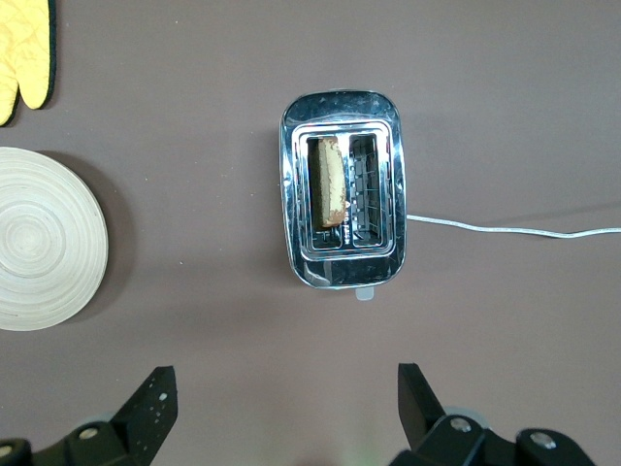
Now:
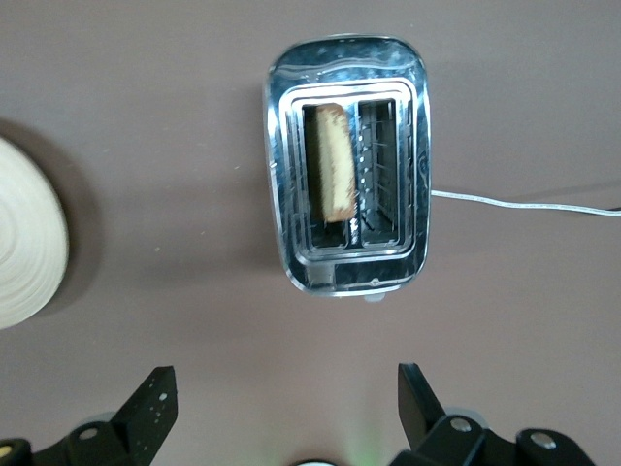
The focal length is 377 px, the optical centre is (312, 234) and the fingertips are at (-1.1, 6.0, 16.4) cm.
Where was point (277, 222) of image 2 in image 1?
[287, 227]
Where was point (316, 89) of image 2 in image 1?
[318, 127]
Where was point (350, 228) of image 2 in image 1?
[343, 231]
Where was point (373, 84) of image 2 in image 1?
[360, 124]
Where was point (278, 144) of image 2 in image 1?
[288, 166]
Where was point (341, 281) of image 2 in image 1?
[336, 276]
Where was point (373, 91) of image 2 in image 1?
[360, 129]
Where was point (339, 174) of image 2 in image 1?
[334, 184]
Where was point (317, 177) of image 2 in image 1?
[318, 194]
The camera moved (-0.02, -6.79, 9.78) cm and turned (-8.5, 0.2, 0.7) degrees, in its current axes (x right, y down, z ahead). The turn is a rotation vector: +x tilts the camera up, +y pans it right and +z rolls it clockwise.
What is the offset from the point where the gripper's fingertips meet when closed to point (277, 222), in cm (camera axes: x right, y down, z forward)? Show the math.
In image 1: (287, 227)
Lens distortion: small
Without the rotation = (287, 227) rotated by (8.5, -0.2, -0.7) degrees = (285, 171)
Shift in y = 171 - 222 = -51 px
Pixels from centre = 171 - 234 = -63 px
Depth = (focal length · move down - pixels from centre · move ahead) / shift = (377 · (-6.79) - (-63) · 9.78) / (-51) = (-2559.83 - (-616.14)) / (-51) = -1943.69 / (-51) = 38.1 cm
Right of the camera = (x - centre x) · depth / focal length = (277 - 312) · 38.1 / 377 = -3.5 cm
Down from the camera = (y - centre y) · depth / focal length = (222 - 234) · 38.1 / 377 = -1.2 cm
From the fingertips = (right, down, depth) - fingertips = (-3.5, -1.2, 38.1) - (-1.1, 6.0, 16.4) = (-2.4, -7.2, 21.7) cm
Is that point where the fingertips would close? no
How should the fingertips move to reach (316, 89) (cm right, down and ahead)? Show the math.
In image 1: (318, 127)
Lens distortion: small
Without the rotation = (318, 127) rotated by (8.5, -0.2, -0.7) degrees = (315, 63)
Shift in y = 63 - 89 = -26 px
Pixels from centre = 63 - 234 = -171 px
Depth = (focal length · move down - pixels from centre · move ahead) / shift = (377 · (-6.79) - (-171) · 9.78) / (-26) = (-2559.83 - (-1672.38)) / (-26) = -887.45 / (-26) = 34.1 cm
Right of the camera = (x - centre x) · depth / focal length = (316 - 312) · 34.1 / 377 = 0.4 cm
Down from the camera = (y - centre y) · depth / focal length = (89 - 234) · 34.1 / 377 = -13.1 cm
From the fingertips = (right, down, depth) - fingertips = (0.4, -13.1, 34.1) - (-1.1, 6.0, 16.4) = (1.5, -19.1, 17.7) cm
Is that point where the fingertips would close? no
